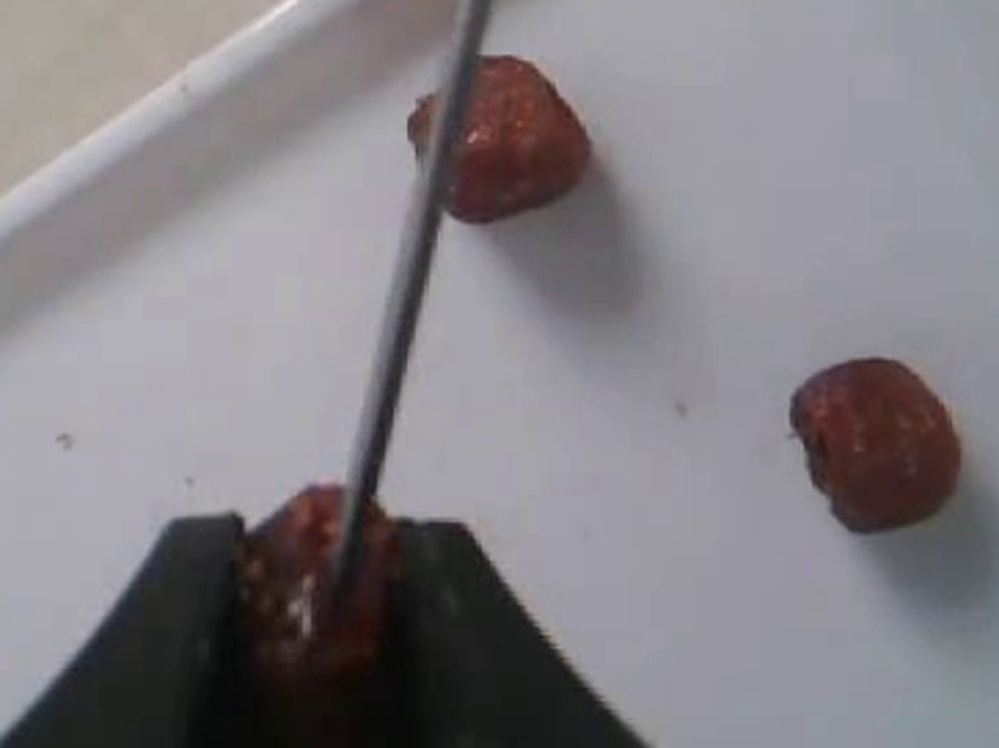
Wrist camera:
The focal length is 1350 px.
The real width of the small wrinkled reddish-brown date seen at x=873, y=427 is roughly 21 millimeters.
